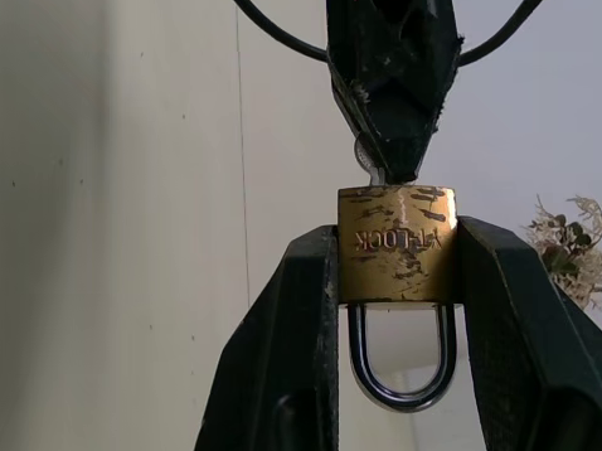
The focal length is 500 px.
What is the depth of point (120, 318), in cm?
22.4
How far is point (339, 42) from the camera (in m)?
0.109
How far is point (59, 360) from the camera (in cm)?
18.8
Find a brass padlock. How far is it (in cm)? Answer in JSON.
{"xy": [394, 229], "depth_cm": 9.6}
